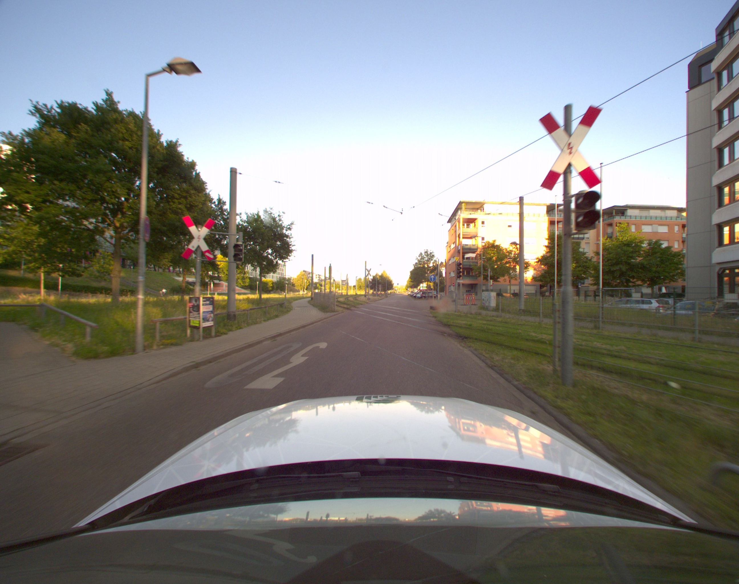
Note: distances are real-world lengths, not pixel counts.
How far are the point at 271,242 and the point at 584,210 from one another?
28595mm

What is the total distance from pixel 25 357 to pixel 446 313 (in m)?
17.1

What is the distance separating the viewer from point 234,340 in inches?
322

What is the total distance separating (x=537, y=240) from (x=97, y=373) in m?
56.4

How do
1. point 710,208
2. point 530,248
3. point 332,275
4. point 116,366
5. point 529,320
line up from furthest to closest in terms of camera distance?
1. point 530,248
2. point 710,208
3. point 332,275
4. point 529,320
5. point 116,366

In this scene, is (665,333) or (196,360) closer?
(196,360)

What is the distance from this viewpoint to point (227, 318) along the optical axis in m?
12.7

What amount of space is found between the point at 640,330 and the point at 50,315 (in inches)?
863

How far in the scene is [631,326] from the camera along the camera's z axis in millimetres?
11594

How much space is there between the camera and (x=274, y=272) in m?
33.6

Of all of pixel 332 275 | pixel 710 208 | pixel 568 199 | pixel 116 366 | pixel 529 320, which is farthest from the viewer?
pixel 710 208

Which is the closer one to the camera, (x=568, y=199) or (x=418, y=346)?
(x=568, y=199)

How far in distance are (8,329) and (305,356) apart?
353 inches

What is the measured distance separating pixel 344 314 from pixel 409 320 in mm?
5278

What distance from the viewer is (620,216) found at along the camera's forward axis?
5062 cm

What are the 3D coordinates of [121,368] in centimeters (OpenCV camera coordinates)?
(-477, 145, 520)

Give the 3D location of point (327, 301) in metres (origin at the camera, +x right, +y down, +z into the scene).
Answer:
(-3.92, 0.89, 22.75)

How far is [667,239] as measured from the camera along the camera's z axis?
50896 millimetres

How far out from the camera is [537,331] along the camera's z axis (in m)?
9.90

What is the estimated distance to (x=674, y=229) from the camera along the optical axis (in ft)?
167

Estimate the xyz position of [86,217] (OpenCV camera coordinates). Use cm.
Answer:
(-1572, -392, 1508)

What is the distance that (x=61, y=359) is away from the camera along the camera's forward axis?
556 cm

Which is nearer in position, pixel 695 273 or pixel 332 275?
pixel 332 275
